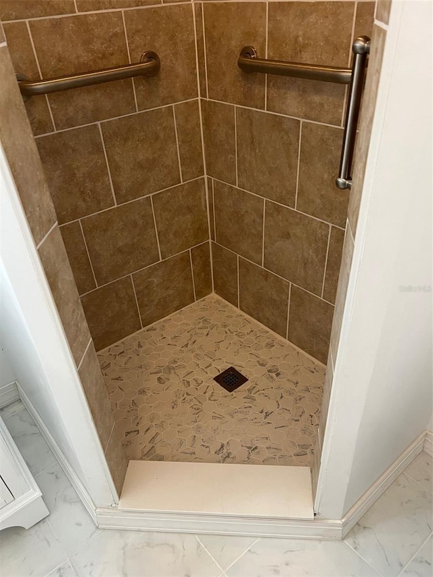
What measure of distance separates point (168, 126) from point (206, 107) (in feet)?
0.55

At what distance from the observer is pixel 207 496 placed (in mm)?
1212

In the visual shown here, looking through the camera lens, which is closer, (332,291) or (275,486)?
(275,486)

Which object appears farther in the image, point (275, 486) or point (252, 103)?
point (252, 103)

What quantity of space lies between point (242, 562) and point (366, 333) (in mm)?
799

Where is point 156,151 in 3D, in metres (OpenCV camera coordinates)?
(-0.22, -0.51, 1.59)

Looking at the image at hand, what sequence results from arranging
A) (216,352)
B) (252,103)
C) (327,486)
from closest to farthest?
(327,486)
(252,103)
(216,352)

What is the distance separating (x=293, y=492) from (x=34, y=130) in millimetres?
1307

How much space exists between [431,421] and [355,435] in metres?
0.54

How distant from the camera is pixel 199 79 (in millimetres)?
1570

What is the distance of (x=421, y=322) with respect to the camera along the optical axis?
2.85 ft

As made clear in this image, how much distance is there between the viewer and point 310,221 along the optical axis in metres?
1.45

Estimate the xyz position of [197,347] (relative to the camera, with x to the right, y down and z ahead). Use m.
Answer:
(-0.08, 0.25, 1.80)

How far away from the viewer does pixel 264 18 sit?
4.10 ft

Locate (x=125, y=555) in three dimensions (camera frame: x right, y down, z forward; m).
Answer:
(-0.25, 0.74, 1.19)

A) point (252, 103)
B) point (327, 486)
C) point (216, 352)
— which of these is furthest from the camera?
point (216, 352)

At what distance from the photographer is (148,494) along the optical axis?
1.22m

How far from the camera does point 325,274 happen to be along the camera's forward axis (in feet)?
4.89

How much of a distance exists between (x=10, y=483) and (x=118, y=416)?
43 centimetres

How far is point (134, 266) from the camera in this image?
1749 mm

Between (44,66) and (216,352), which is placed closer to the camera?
(44,66)

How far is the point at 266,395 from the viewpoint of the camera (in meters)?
1.57

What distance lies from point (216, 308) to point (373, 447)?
1.06 metres
